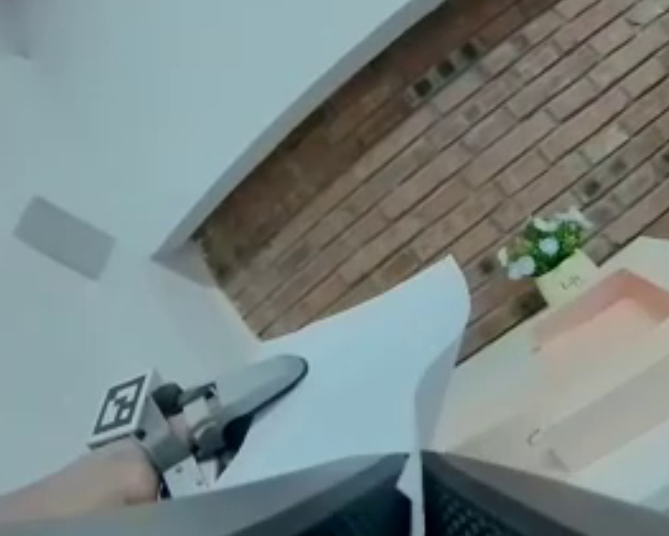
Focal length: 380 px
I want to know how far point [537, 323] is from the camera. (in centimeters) The depth is 55.8 cm.
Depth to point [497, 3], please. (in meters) It's 0.711 m away.
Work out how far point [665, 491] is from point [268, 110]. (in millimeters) Around 864 mm, point to point.
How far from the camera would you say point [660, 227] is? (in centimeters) Maybe 63.6 cm.
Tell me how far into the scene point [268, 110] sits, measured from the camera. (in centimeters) 78.5 cm, roughly.
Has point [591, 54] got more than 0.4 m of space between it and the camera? yes
